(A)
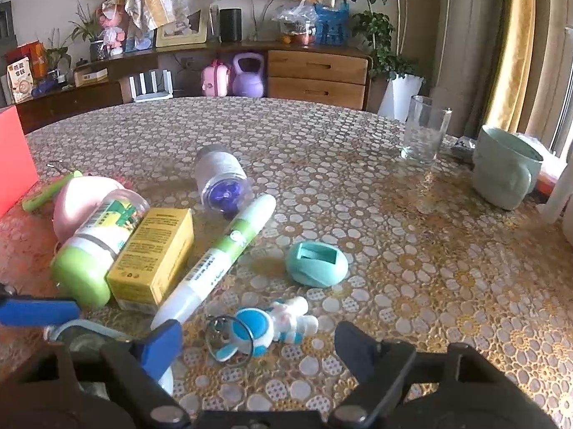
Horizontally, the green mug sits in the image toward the right.
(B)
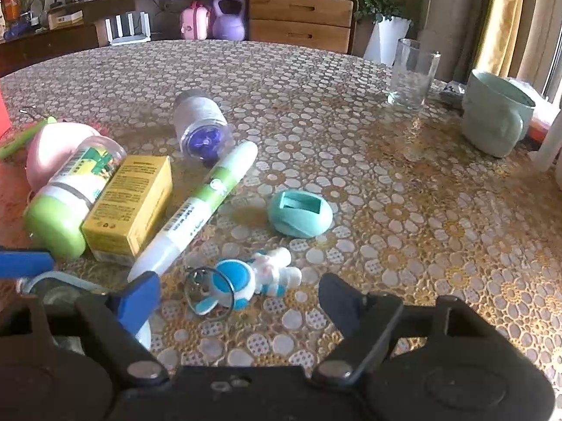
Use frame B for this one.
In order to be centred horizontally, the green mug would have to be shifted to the left.
